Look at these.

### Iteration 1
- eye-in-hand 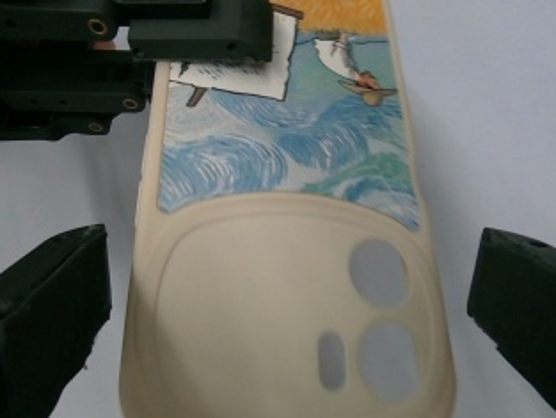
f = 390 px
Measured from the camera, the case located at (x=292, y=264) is 8.1 cm away.
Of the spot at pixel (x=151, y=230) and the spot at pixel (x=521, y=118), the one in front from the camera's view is the spot at pixel (x=151, y=230).
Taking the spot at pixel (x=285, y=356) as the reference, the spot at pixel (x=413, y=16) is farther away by 17.7 cm.
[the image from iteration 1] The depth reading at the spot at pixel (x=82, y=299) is 7.1 cm.

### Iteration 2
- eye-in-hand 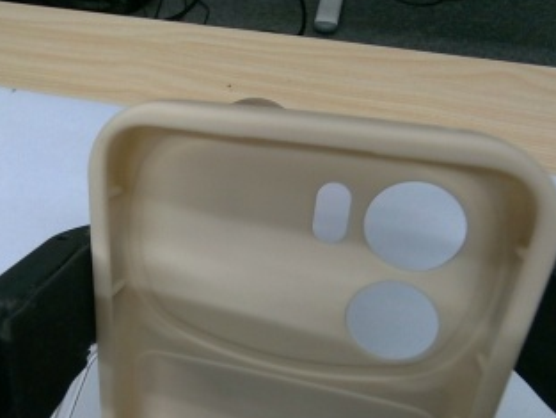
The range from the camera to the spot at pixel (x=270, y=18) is 115.1 cm.
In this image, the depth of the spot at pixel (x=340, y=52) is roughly 23.9 cm.
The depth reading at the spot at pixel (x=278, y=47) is 24.3 cm.
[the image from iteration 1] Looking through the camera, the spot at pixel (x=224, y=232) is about 8.1 cm away.
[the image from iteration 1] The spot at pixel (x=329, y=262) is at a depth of 8.2 cm.
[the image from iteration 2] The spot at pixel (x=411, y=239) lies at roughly 18.2 cm from the camera.
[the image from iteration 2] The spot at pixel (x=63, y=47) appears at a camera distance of 25.0 cm.
